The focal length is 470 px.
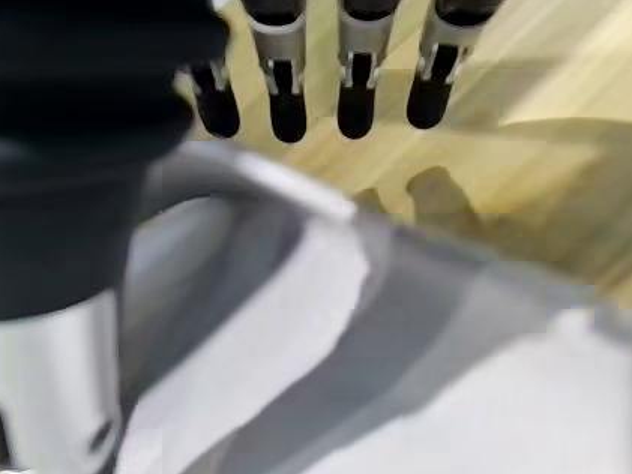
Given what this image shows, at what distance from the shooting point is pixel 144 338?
0.486ft

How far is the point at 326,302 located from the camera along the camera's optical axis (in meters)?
0.13

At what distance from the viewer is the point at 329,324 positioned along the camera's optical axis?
12.2cm

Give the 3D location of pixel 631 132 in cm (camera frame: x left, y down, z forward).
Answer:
(-10.4, -3.4, 15.2)

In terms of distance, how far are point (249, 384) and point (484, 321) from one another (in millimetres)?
60

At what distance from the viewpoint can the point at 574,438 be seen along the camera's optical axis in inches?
3.42

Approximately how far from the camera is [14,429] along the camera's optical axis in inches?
2.77

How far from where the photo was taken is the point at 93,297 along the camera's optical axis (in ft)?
0.21

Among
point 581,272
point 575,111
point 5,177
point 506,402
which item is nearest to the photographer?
point 5,177

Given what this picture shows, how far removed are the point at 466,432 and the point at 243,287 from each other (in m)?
0.08

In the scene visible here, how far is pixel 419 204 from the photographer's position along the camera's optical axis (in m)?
0.19

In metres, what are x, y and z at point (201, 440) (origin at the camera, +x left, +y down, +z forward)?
(0.027, 0.049, 0.119)

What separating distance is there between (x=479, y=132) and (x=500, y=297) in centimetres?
11.6

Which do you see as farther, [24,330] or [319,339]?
[319,339]

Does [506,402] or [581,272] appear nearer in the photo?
[506,402]

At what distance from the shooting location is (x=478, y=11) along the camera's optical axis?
0.338 ft
